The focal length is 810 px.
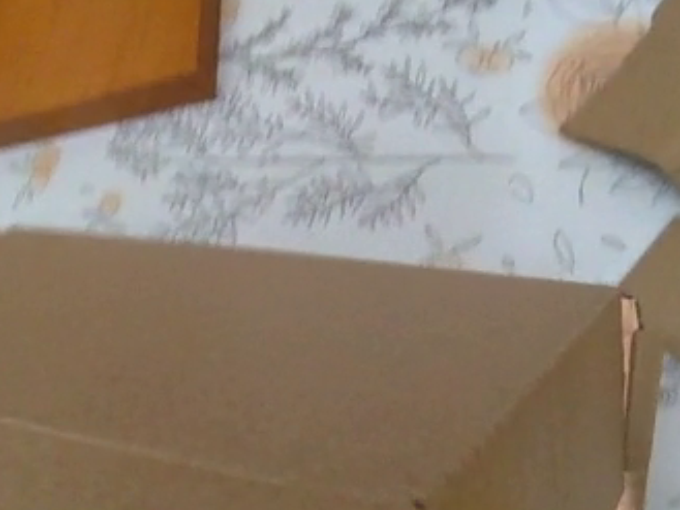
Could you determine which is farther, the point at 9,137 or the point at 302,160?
the point at 9,137

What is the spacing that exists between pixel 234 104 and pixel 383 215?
0.079 metres

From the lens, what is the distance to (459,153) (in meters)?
0.269

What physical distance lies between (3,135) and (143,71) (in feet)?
0.231

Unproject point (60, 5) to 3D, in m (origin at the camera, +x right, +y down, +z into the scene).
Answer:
(-0.115, -0.102, 0.333)

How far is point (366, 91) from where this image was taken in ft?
0.954

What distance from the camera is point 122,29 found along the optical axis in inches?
12.43

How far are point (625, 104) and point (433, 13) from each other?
0.080 m

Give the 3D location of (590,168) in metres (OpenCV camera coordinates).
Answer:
(0.076, -0.026, 0.254)

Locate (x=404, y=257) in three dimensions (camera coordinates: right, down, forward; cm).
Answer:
(2.0, 0.1, 26.1)

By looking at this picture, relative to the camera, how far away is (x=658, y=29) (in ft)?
0.865

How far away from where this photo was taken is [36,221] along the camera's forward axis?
0.313 metres

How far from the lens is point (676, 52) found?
0.253 m

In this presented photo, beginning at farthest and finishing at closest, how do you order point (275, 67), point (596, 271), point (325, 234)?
point (275, 67) > point (325, 234) > point (596, 271)

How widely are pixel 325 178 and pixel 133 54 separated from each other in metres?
0.093

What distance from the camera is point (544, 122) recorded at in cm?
26.5

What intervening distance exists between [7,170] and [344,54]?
0.480 ft

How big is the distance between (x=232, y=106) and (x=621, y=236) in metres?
0.147

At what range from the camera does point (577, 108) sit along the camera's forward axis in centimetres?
26.4

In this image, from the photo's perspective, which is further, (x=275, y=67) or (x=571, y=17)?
(x=275, y=67)

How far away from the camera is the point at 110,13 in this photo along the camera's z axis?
12.66 inches

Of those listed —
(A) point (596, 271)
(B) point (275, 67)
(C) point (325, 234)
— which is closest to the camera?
(A) point (596, 271)

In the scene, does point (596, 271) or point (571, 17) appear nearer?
point (596, 271)
